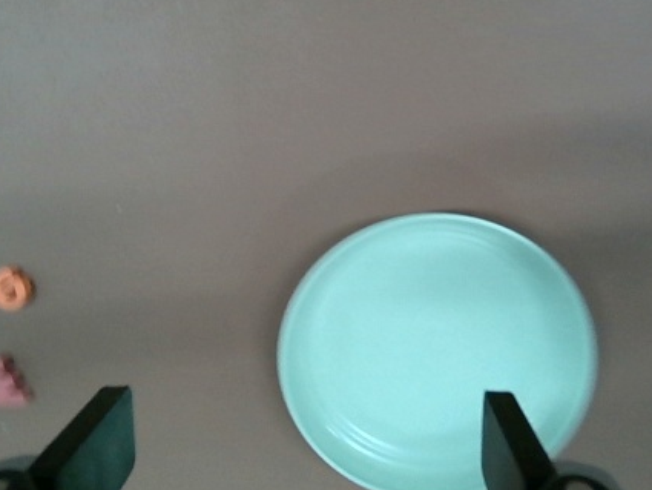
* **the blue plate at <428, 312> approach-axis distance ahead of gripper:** 21.9 cm
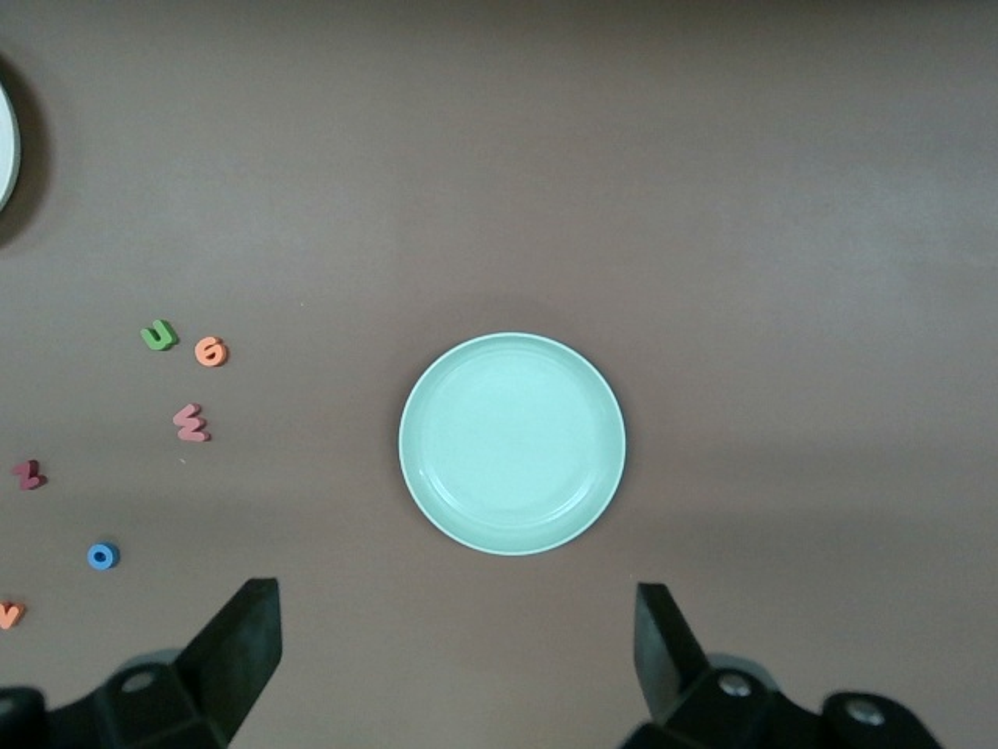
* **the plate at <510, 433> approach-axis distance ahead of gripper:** 37.9 cm
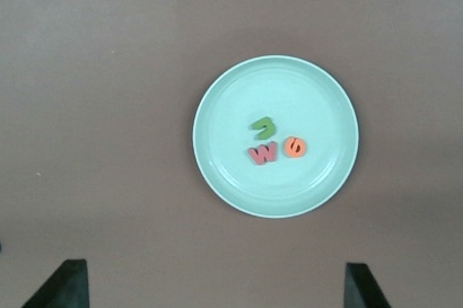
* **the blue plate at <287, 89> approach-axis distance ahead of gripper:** 37.5 cm
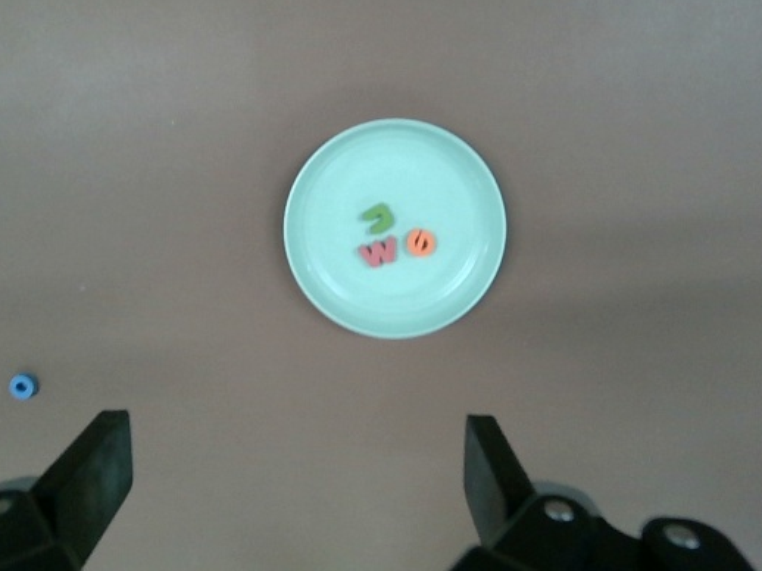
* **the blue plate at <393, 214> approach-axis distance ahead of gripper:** 36.5 cm
